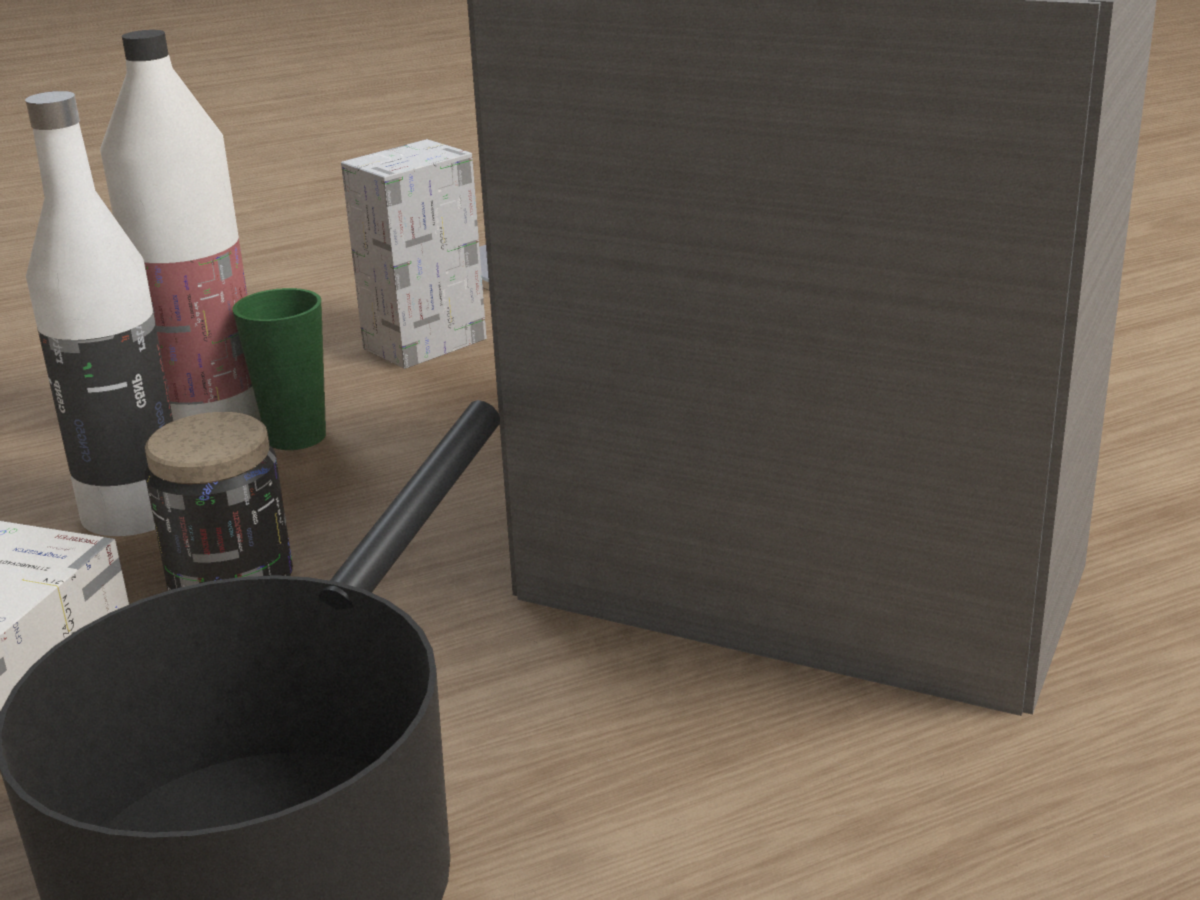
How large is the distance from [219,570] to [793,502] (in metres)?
0.367

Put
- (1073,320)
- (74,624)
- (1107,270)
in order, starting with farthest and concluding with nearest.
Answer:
1. (74,624)
2. (1107,270)
3. (1073,320)

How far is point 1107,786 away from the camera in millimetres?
795

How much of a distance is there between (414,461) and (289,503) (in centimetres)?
10.3

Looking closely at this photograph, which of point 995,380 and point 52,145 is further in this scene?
point 52,145

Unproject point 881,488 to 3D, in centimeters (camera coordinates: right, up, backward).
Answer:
(15.3, -2.1, -82.5)

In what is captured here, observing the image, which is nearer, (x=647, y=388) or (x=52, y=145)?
(x=647, y=388)

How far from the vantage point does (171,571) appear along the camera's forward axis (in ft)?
3.183

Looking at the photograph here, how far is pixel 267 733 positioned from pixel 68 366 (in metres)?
0.325

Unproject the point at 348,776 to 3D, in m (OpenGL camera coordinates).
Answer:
(-0.136, -0.176, -0.819)

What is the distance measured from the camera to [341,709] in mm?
820

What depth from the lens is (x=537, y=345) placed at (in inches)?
34.76

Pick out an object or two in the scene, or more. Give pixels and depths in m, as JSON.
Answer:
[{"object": "box", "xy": [415, 251], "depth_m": 1.275}, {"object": "jar", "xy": [216, 500], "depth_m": 0.936}]

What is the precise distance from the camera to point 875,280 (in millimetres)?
774

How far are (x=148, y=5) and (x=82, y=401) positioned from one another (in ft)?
6.748

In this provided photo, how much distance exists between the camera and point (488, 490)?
110.8 centimetres

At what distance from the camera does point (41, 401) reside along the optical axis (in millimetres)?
1278

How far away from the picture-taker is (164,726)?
808 millimetres
